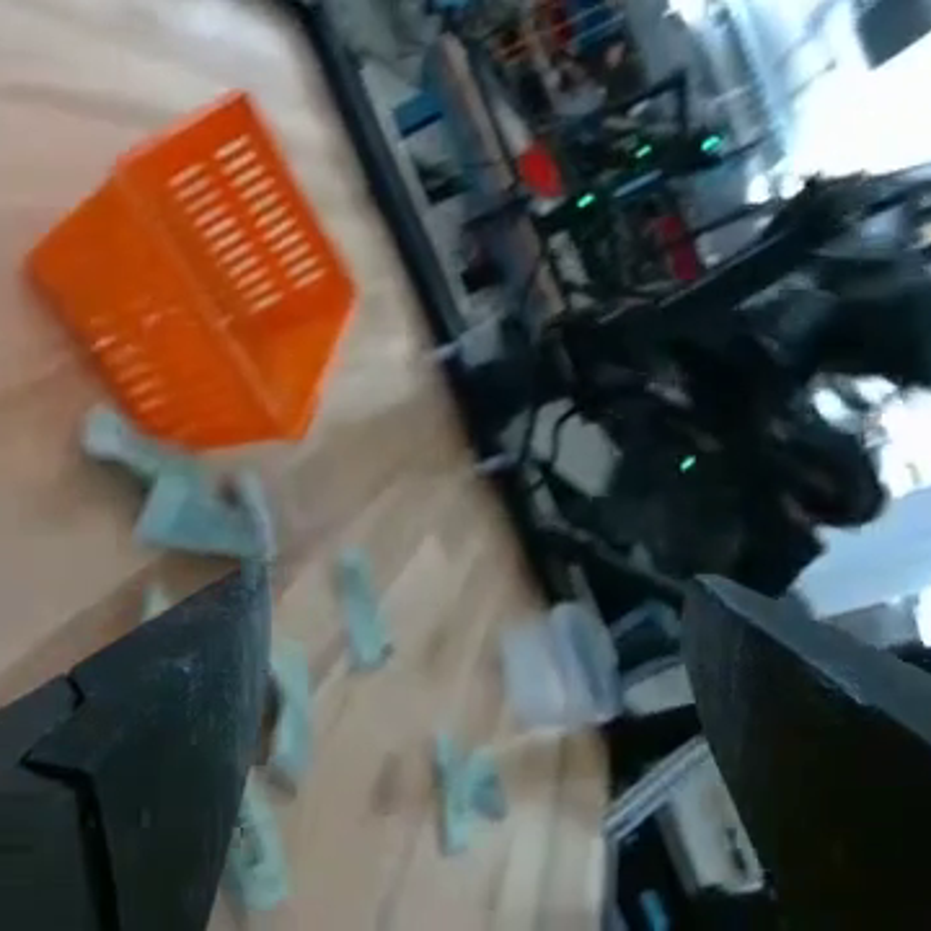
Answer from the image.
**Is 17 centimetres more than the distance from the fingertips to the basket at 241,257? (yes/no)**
no

